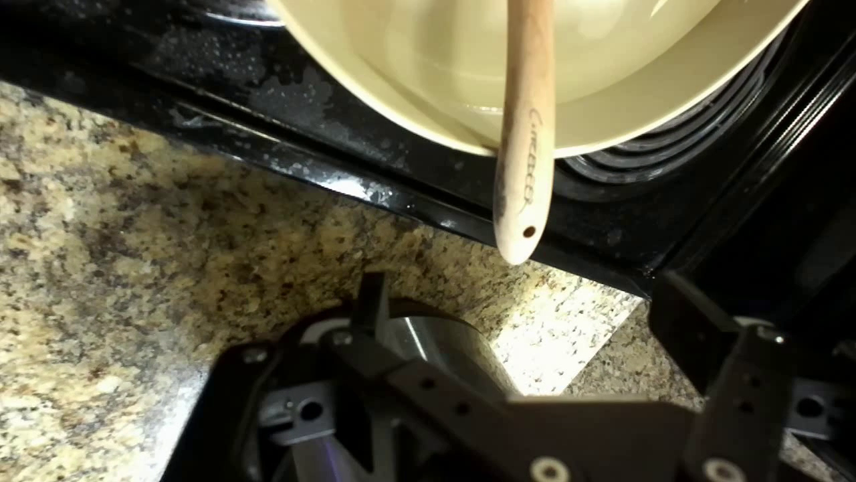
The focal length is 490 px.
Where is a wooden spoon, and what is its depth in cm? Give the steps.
Position in the image: (524, 163)
Opposite edges: (502, 129), (554, 133)
Size in pixels = √((554 − 502)² + (133 − 129)²) = 52 px
True size ≈ 2.0 cm
Distance from the camera = focal length × true size / size in pixels = 490 × 2.0 / 52 = 18.8 cm
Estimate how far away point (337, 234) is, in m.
0.34
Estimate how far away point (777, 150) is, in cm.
37.8
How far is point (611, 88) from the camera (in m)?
0.24
